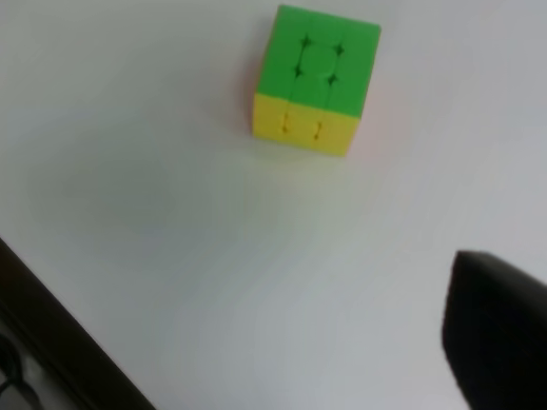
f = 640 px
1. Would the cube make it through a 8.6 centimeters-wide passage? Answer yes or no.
Yes.
